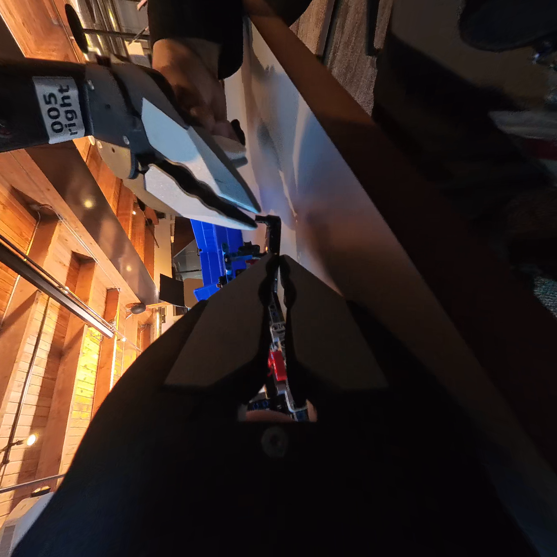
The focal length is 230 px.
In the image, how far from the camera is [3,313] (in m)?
3.04

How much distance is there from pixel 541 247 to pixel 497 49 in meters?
0.16

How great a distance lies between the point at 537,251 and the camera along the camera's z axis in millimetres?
183

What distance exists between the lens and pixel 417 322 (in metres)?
0.07

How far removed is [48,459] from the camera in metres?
3.27

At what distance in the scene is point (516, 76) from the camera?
0.449ft

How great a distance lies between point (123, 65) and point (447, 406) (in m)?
0.23

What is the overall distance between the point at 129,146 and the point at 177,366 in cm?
17.4

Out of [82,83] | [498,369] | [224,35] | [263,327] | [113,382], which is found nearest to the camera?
[498,369]

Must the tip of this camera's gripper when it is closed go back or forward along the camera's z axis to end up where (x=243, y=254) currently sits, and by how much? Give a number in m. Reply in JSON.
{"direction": "forward", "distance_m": 0.097}

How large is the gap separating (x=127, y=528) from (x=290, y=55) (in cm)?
22.8

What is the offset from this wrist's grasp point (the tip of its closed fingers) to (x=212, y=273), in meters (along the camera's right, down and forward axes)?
(-0.202, -0.001, 0.560)

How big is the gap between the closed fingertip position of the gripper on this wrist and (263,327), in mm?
76

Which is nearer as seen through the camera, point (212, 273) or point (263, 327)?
point (263, 327)

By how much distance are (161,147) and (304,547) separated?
0.20m

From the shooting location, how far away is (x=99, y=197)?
13.683 ft

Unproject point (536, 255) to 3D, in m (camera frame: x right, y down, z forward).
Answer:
(0.204, -0.018, 0.185)

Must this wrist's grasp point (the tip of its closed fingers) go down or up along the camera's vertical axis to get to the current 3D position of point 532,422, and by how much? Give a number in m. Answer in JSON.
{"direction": "down", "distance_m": 0.044}

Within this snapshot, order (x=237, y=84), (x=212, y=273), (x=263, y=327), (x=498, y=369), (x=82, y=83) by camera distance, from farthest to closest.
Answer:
(x=212, y=273) → (x=237, y=84) → (x=82, y=83) → (x=263, y=327) → (x=498, y=369)

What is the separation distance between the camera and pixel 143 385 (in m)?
0.06

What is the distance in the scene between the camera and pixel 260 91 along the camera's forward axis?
20.3 cm

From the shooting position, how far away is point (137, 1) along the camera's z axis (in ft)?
15.54

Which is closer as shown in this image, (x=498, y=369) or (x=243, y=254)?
(x=498, y=369)

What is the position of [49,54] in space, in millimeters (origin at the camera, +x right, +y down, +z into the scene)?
(-3928, -3839, 4003)

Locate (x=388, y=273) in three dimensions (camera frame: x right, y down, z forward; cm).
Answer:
(3.7, -0.2, 8.0)

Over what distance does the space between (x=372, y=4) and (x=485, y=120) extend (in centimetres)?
106.4

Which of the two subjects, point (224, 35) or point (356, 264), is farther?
point (224, 35)
